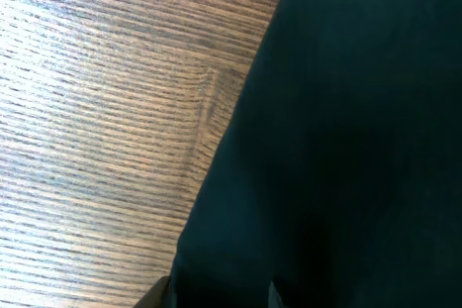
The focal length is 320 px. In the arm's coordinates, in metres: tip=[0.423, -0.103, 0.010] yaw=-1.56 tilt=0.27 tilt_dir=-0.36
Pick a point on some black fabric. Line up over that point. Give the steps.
Black fabric: pixel (368, 202)
Going straight down, the gripper lands at: (216, 261)
Offset right in the picture: about 0.055 m
Offset up in the picture: about 0.020 m
Picture right, in the arm's axes = (cos(yaw), sin(yaw)) = (cos(-1.56), sin(-1.56)) = (0.011, -1.000)
Picture up, in the arm's axes = (-sin(yaw), cos(yaw)) = (1.000, 0.011)
Move = offset right * picture right + offset up * picture up = 0.055 * (0.011, -1.000) + 0.020 * (1.000, 0.011) = (0.021, -0.055) m
Goal = tip + move = (0.423, -0.103) + (0.021, -0.055) = (0.444, -0.158) m
Length of the move = sqrt(0.021^2 + (-0.055)^2) = 0.059 m
Lined up before the move (within 0.02 m)? 0.059 >= 0.02, so no
